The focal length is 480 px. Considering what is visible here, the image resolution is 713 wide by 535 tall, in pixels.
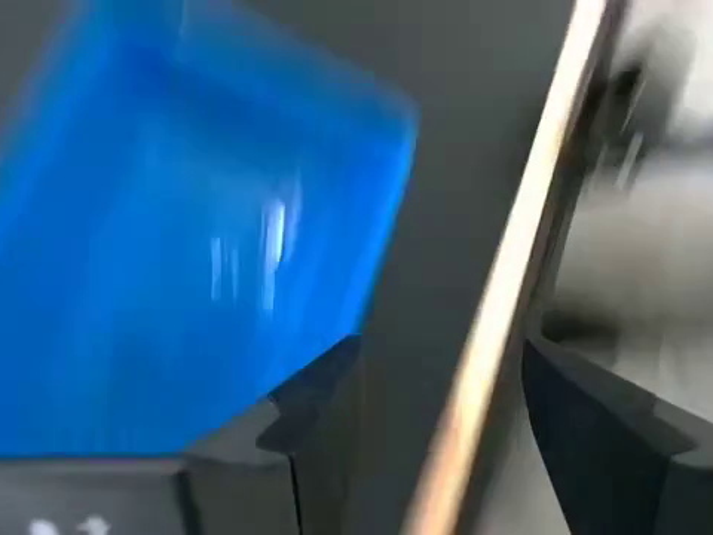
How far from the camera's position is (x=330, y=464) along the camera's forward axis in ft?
0.248

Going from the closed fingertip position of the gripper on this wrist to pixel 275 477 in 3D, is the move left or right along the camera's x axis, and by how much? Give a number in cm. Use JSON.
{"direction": "left", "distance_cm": 3.0}

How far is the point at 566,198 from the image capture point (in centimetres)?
27.1

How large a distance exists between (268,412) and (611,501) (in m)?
0.052

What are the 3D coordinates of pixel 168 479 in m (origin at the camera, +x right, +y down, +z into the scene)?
(-0.014, 0.016, 0.037)

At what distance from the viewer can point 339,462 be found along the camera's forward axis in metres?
0.081

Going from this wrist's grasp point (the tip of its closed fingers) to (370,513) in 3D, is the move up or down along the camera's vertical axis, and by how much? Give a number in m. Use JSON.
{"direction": "down", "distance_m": 0.098}

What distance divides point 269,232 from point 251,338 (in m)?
0.049

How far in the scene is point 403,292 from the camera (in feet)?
0.816

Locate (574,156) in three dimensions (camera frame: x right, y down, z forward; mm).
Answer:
(117, -60, 249)

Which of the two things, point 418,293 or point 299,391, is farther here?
point 418,293

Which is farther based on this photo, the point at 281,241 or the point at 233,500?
the point at 281,241

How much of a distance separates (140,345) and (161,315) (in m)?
0.014

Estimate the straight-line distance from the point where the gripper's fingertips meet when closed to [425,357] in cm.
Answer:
14.3

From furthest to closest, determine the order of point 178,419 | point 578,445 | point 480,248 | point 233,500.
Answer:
point 480,248 > point 178,419 > point 578,445 > point 233,500

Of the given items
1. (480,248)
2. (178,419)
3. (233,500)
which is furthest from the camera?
(480,248)

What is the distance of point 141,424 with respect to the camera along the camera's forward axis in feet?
0.673

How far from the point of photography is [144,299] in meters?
0.212

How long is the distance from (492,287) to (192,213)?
15.8 cm

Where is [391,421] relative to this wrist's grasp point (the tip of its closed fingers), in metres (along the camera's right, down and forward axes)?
(-0.003, 0.056, 0.130)

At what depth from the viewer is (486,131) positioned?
0.276 m

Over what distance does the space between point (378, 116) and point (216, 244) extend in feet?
0.352

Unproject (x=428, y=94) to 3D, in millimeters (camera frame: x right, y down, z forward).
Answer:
(41, -97, 268)

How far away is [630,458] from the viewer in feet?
0.201

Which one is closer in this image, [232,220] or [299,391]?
[299,391]

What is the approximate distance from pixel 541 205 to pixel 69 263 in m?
0.239

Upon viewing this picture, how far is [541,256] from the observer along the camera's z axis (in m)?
0.277
